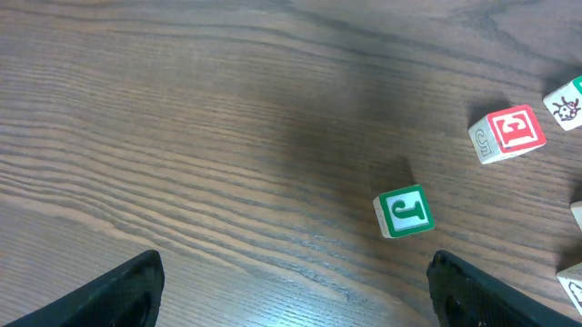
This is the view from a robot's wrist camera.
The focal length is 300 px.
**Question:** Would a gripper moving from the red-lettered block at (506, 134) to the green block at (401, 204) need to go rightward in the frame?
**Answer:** no

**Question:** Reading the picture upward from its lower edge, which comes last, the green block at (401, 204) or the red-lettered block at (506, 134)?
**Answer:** the red-lettered block

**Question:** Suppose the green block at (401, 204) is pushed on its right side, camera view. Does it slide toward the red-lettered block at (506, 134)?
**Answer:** no

